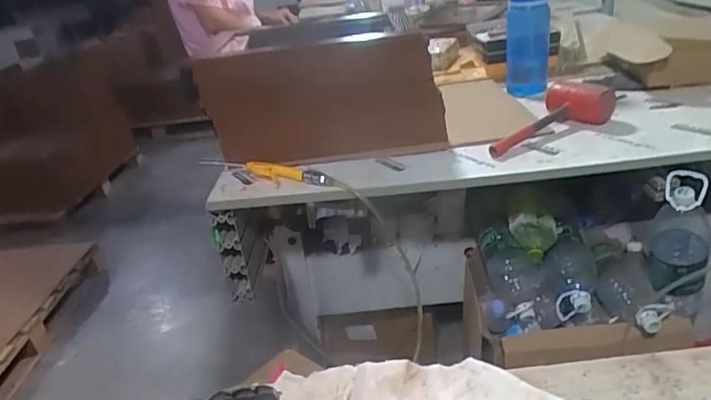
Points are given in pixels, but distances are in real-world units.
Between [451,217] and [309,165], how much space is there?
1.489ft

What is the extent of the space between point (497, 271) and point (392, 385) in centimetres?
86.9

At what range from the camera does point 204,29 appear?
2.229 metres

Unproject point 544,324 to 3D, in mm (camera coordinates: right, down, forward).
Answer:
(431, 284, 1179)

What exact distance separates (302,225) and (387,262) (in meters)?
0.301

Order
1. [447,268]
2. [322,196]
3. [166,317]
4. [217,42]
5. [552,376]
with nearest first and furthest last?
[552,376], [322,196], [447,268], [217,42], [166,317]

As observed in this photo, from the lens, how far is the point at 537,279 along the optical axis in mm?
1267

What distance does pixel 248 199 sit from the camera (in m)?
1.054

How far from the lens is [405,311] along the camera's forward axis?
1655 millimetres

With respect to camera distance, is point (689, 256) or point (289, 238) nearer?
point (689, 256)

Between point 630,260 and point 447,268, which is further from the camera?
point 447,268

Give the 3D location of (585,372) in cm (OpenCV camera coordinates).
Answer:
(22.0, 16.6, 49.6)

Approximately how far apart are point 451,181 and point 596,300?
50.0cm

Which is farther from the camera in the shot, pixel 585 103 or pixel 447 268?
pixel 447 268

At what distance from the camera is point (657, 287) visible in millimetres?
1087

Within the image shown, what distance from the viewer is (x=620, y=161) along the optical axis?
0.962 meters

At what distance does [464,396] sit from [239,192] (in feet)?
2.386

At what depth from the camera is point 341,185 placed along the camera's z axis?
102.6cm

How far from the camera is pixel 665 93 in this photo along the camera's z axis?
1200 millimetres

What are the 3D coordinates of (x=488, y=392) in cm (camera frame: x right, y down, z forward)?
(12.3, 17.7, 47.5)

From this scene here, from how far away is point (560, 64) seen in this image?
59.07 inches

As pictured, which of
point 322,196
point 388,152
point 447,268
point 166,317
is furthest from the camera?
point 166,317

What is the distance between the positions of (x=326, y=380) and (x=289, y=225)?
103.9cm
